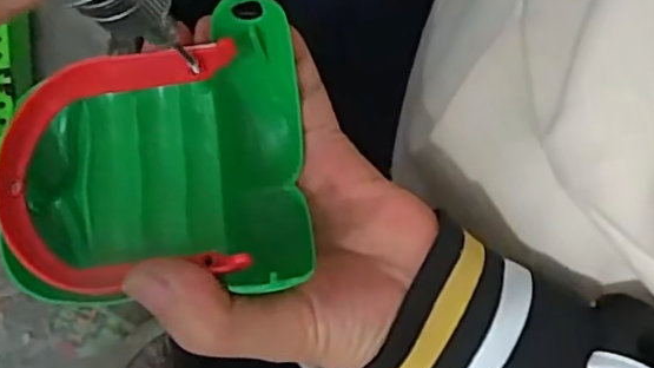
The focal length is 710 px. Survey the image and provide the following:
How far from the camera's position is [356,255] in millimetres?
248

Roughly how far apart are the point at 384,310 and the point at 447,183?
3.28 inches

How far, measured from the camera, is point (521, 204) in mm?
279

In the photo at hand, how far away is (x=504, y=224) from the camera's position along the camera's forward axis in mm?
282

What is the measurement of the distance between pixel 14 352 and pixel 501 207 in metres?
0.195

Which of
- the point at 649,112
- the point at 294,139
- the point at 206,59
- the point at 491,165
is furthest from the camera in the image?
the point at 491,165

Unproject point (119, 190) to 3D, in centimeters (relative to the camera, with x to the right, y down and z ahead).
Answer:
(-6.9, 0.2, 23.5)

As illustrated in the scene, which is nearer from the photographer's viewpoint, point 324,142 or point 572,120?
point 572,120

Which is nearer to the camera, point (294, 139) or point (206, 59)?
point (206, 59)

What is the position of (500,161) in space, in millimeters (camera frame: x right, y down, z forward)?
(69, -9, 282)

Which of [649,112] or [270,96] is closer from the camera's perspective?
[649,112]

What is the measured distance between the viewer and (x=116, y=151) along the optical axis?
0.777ft

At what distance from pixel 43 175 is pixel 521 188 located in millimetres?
178

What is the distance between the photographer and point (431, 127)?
29.9 centimetres

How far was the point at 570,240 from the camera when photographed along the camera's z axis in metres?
0.271

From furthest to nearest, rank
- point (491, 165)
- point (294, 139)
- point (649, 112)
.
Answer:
point (491, 165) → point (294, 139) → point (649, 112)

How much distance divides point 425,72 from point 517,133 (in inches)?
3.13

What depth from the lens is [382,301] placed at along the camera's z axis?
0.759ft

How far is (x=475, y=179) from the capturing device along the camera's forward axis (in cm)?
28.8

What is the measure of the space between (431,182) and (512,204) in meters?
0.036

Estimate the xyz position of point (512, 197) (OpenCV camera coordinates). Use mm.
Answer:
(73, 5, 280)

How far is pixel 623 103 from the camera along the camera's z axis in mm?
209
